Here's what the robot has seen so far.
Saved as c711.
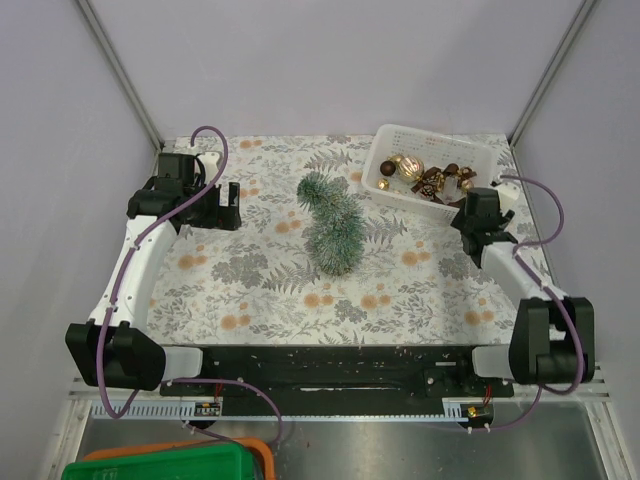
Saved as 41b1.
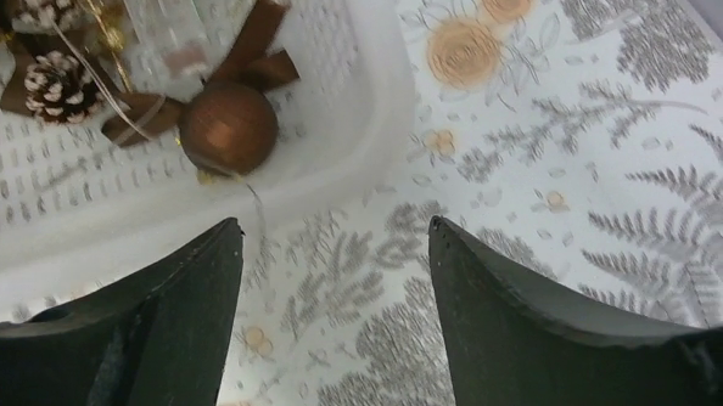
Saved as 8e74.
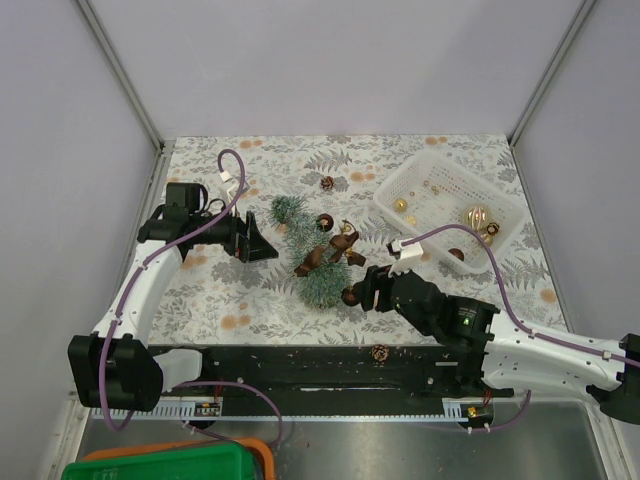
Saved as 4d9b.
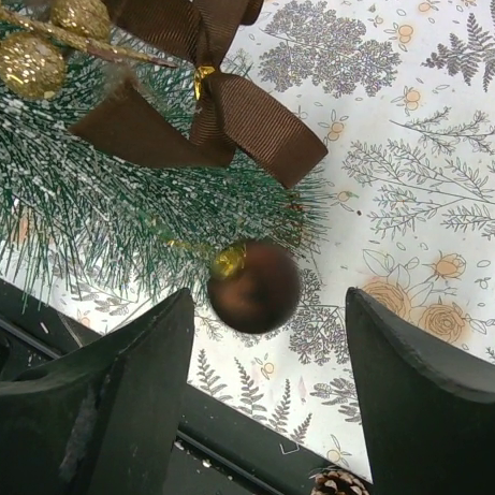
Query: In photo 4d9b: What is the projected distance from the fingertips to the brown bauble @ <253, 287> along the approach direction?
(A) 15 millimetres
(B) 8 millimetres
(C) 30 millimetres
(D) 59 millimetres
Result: C
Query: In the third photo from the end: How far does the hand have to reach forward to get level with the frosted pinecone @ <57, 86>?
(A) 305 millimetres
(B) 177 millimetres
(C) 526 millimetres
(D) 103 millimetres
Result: D
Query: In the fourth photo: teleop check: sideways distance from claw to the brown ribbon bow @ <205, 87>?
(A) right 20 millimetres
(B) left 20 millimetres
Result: B
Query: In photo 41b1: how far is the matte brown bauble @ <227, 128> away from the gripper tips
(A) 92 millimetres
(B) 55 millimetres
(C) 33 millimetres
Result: A
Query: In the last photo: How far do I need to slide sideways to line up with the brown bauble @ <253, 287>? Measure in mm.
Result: Left 6 millimetres.
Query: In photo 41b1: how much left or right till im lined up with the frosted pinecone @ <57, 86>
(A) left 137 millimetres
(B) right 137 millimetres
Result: A
